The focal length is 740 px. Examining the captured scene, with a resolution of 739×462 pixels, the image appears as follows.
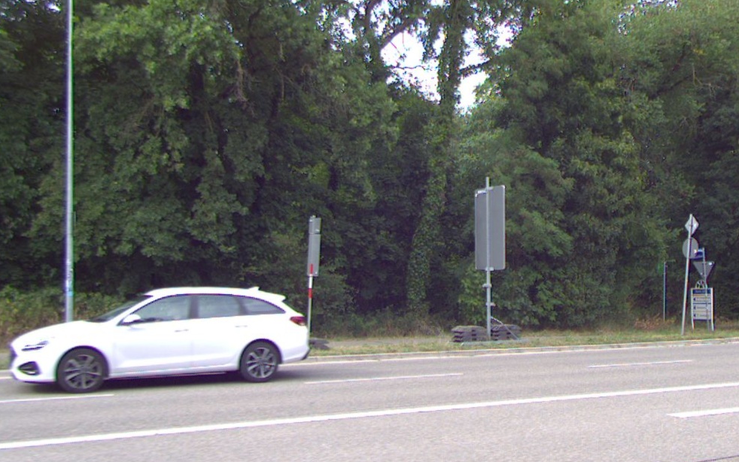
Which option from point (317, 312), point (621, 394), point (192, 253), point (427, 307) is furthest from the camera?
point (427, 307)

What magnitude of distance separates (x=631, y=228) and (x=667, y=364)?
13.9 m

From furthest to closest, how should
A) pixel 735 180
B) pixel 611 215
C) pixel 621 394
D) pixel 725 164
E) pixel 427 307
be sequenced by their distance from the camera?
pixel 735 180 > pixel 725 164 > pixel 427 307 > pixel 611 215 > pixel 621 394

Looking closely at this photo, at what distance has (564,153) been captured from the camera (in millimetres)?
25935

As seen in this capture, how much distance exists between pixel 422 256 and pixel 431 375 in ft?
45.6

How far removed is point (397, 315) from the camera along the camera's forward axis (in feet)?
81.4

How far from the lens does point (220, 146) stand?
20.6m

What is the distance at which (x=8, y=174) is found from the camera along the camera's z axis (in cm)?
2027

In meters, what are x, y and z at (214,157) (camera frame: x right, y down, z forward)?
(-4.03, -1.82, 19.82)

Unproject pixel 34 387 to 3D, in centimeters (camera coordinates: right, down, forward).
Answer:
(-489, 220, 1105)

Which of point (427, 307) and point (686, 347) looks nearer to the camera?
point (686, 347)

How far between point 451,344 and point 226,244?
673 cm

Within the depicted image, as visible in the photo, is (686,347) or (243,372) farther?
(686,347)

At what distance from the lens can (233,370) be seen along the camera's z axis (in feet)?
42.7

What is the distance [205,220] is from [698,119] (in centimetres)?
2740

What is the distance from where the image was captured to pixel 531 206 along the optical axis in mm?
24369

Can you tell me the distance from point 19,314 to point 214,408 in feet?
39.0

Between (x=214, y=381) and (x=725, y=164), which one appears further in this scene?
(x=725, y=164)

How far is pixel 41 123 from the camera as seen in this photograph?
2162 cm

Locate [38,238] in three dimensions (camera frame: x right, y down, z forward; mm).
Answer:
(-9154, 218, 21179)

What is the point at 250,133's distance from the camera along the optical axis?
20660mm

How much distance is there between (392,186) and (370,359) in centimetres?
1261

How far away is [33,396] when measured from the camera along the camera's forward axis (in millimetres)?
10112
